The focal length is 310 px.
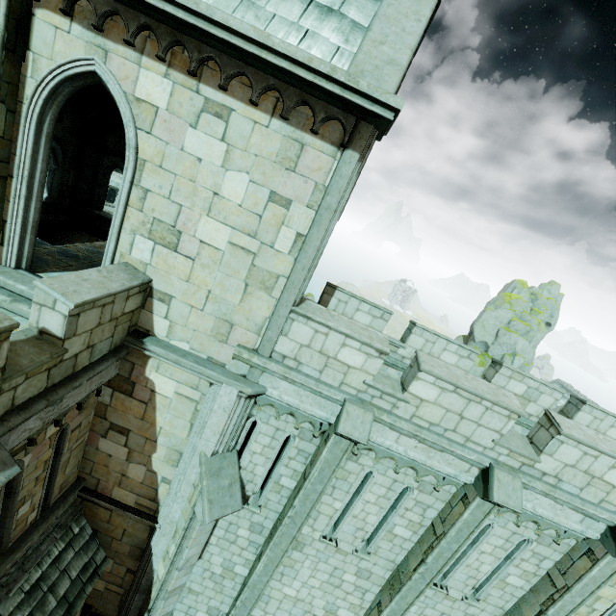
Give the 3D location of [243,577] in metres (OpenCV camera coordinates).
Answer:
(-1.79, 7.45, 8.50)

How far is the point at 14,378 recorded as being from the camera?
3947 mm

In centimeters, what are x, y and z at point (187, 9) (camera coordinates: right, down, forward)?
(-171, -423, 436)

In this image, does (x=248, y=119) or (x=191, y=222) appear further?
(x=191, y=222)

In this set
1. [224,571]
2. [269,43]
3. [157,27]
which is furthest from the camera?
[224,571]

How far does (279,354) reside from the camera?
255 inches

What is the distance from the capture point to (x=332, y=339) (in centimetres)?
629

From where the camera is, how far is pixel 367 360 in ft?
20.8

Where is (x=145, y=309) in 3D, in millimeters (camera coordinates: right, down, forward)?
(-3408, 30, 6473)

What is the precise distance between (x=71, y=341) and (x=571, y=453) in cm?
971

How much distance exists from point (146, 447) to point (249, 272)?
16.8ft

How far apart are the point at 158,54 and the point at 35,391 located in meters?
5.62

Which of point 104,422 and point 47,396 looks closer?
point 47,396

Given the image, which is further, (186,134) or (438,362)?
(438,362)

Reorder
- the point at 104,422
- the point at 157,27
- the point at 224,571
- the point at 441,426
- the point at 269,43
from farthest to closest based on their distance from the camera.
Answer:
the point at 224,571, the point at 104,422, the point at 441,426, the point at 157,27, the point at 269,43

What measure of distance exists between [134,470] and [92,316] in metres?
4.86

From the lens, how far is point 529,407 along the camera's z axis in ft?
32.6

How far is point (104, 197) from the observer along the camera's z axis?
1153cm

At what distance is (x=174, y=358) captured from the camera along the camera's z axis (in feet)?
20.8

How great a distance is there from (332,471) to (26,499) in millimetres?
5992

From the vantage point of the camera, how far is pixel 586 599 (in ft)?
23.2

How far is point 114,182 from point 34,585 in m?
46.8

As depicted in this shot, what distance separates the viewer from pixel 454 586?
8.10 metres
